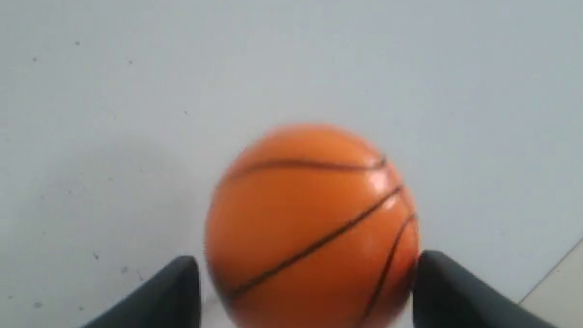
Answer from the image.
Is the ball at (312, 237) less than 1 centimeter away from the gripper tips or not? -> No.
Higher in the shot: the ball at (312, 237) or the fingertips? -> The ball at (312, 237).
